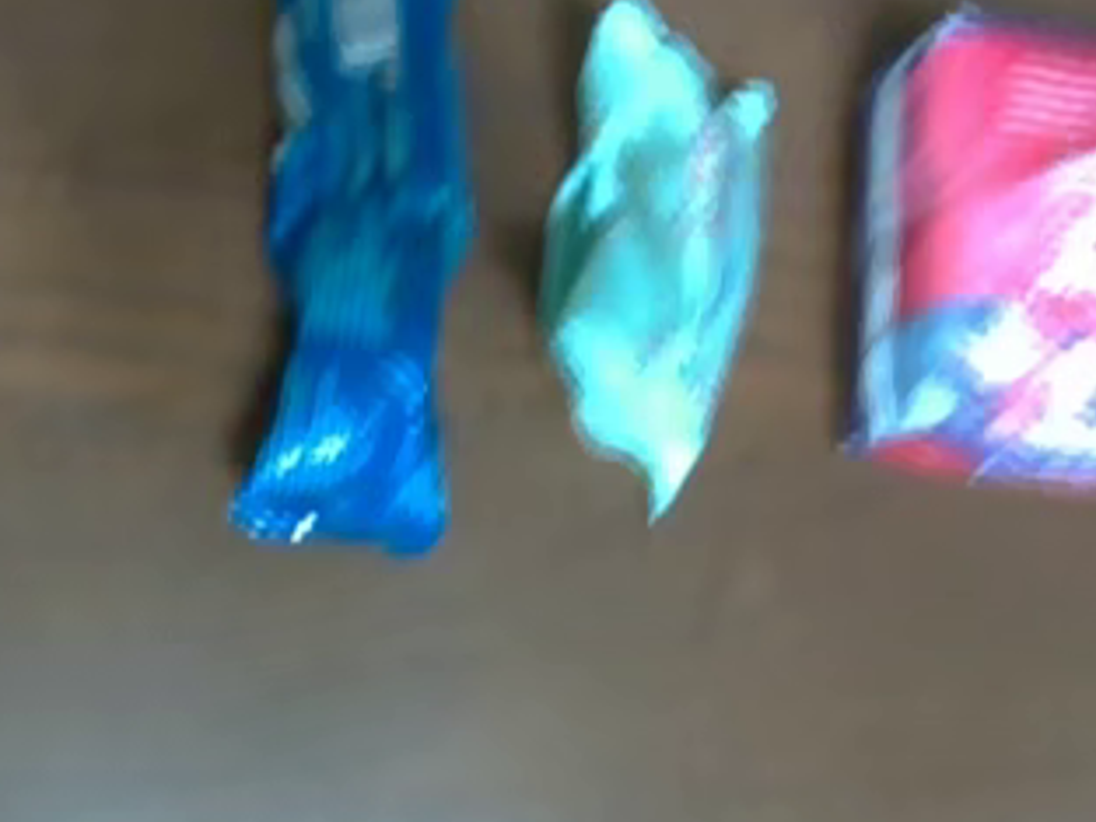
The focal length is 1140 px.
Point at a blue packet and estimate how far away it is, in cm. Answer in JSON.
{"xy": [372, 162], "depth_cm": 30.0}
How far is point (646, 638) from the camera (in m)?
0.34
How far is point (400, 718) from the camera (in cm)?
32.2
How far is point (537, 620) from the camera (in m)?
0.33
